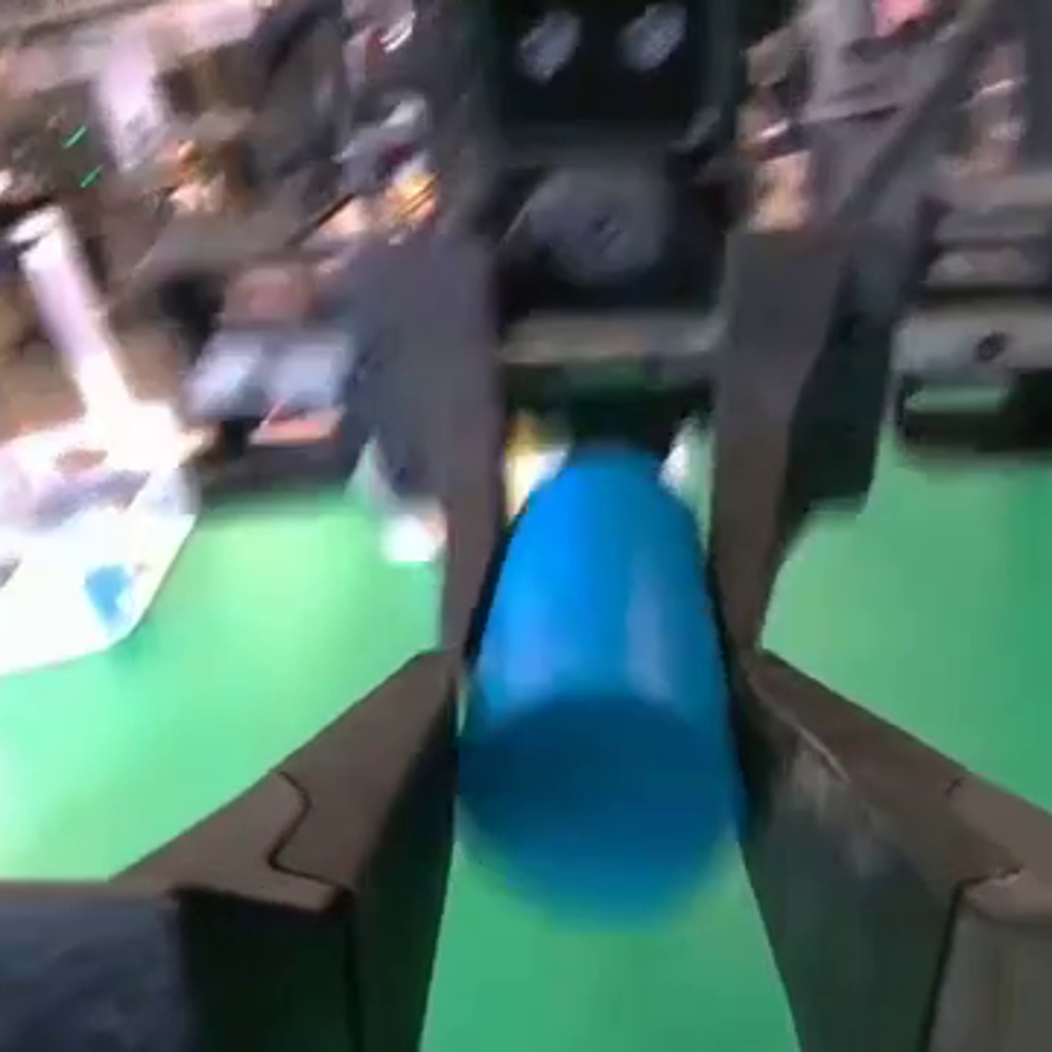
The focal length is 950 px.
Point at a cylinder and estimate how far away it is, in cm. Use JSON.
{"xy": [577, 673], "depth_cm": 8.9}
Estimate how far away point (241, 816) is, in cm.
6.7
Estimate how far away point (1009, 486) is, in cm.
48.5
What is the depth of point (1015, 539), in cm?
44.2
